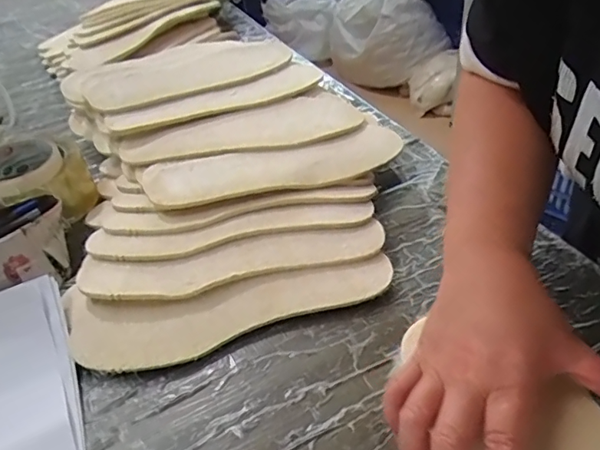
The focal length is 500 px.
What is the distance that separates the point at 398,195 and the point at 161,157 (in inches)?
10.09

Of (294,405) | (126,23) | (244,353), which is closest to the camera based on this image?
(294,405)

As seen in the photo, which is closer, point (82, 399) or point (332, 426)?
point (332, 426)

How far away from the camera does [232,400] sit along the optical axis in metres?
0.378

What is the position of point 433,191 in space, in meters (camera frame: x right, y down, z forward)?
(0.140, -0.035, 0.528)

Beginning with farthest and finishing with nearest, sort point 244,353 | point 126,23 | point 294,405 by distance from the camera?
point 126,23, point 244,353, point 294,405

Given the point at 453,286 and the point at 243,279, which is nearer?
the point at 453,286

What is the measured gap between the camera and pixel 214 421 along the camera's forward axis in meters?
0.367

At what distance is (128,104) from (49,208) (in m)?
0.162

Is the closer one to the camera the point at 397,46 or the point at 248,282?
the point at 248,282

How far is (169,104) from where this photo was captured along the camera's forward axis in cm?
59.5

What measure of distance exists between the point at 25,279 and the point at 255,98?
31.4 centimetres

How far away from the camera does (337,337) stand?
1.343 ft

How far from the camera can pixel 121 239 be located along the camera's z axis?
0.474 m

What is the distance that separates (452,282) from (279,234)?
0.181 meters

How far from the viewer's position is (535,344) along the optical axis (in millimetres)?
292

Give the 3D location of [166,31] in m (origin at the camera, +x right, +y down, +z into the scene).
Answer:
(-0.213, -0.307, 0.801)

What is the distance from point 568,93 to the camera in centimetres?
30.9

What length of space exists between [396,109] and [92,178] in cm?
177.1

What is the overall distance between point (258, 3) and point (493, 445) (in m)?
2.659

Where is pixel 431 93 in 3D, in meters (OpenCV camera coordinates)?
(0.540, -0.540, 2.067)

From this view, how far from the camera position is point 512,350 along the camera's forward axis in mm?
285

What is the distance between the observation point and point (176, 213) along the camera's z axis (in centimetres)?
48.3
